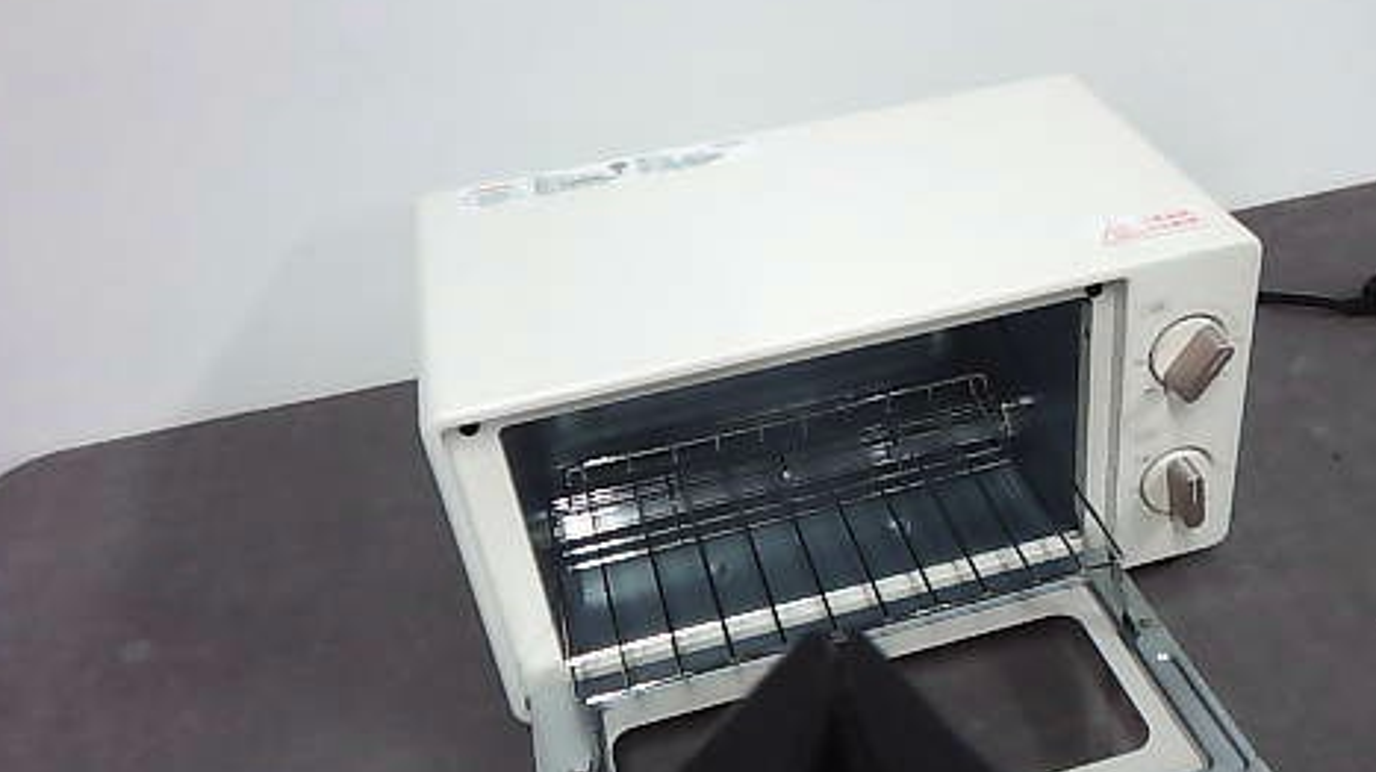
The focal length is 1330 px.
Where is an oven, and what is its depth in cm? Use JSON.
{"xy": [811, 287], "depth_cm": 57.1}
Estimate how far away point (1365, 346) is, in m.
0.859
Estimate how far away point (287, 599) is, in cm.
74.9
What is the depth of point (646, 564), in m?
0.693
